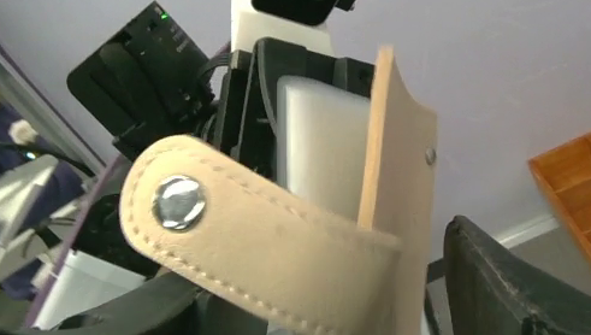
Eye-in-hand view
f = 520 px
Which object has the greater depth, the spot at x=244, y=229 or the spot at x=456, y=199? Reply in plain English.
That's the spot at x=456, y=199.
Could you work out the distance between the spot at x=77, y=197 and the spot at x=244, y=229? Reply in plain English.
26.0 inches
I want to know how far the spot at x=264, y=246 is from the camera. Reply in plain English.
Approximately 3.4 inches.
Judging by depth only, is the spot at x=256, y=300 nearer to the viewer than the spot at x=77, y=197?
Yep.
